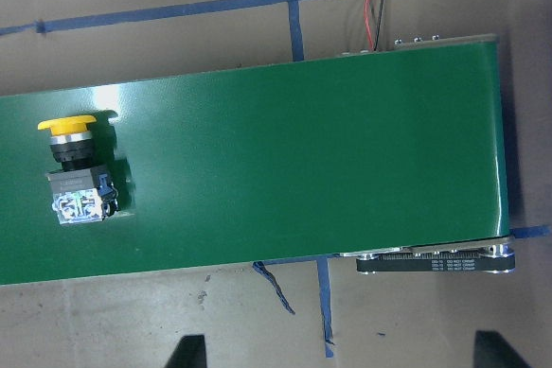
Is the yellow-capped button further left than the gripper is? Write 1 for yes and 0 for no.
1

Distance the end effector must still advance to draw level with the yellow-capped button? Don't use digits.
eighteen centimetres

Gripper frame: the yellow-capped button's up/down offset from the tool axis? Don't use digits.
eight centimetres up

